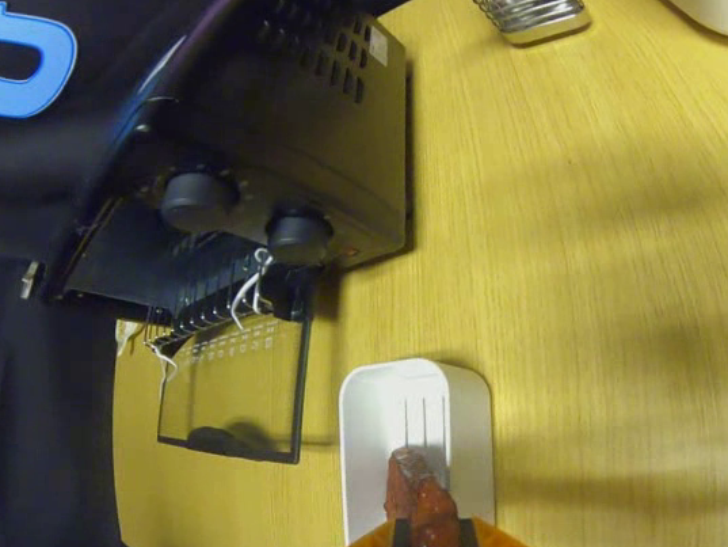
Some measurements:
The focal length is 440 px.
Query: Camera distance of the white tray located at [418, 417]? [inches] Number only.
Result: 9
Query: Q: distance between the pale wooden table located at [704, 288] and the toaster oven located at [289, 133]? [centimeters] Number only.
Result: 23
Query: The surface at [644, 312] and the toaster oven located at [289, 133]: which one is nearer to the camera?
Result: surface at [644, 312]
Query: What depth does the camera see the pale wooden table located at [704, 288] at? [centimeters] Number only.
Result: 17
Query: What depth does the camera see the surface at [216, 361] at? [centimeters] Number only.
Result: 44
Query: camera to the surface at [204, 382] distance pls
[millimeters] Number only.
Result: 447
